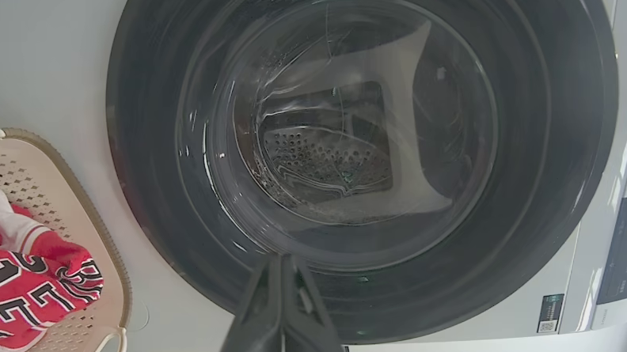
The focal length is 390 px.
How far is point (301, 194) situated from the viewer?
1.542ft

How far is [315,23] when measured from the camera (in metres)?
0.38

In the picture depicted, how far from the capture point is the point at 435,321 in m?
0.45

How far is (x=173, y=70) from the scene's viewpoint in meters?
0.36

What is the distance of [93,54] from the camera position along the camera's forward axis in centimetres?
37.4

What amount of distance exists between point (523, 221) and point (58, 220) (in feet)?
1.67

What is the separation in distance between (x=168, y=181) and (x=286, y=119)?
0.475ft

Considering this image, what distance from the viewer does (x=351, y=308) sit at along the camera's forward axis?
46.4 centimetres

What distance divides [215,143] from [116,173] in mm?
114

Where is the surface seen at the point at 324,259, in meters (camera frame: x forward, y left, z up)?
(0.480, -0.015, -0.106)

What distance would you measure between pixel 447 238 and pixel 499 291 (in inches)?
3.03

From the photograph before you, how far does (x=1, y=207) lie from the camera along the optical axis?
14.57 inches

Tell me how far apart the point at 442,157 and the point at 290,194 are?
0.17 m

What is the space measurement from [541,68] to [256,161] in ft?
0.94

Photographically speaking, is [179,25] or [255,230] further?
[255,230]

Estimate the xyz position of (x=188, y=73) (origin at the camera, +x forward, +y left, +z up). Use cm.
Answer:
(37.0, 11.7, 9.7)

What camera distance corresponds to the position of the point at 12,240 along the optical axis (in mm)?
352

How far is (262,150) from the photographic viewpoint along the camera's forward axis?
0.44 m

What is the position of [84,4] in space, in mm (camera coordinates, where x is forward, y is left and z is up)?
(352, 210, 159)
